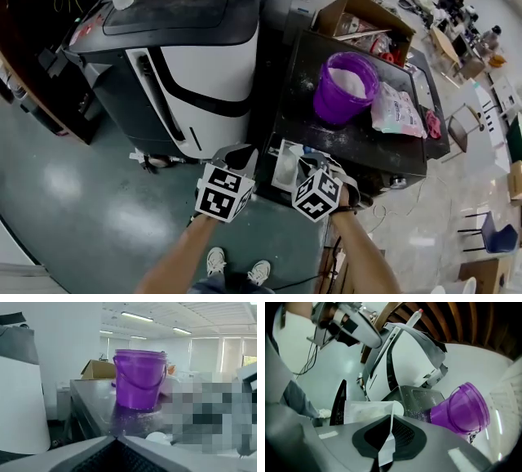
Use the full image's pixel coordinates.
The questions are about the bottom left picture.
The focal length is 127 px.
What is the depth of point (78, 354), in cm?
155.8
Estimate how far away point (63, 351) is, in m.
1.456
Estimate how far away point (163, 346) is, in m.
5.340
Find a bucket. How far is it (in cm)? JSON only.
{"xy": [138, 378], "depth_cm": 33.4}
